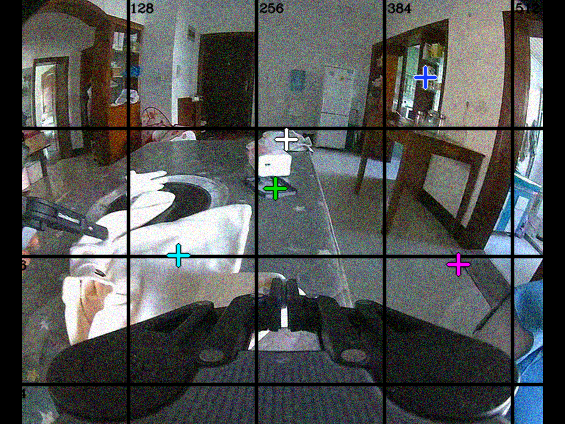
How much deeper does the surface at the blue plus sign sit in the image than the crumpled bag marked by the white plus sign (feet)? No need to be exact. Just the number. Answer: 5
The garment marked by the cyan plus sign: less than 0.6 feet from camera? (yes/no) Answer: No
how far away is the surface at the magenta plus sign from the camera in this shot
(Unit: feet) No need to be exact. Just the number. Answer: 5
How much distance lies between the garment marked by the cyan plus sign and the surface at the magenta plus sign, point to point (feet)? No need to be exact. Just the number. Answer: 6
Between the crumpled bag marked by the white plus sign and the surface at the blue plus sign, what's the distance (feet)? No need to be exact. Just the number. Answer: 9
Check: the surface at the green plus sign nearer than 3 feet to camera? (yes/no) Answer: Yes
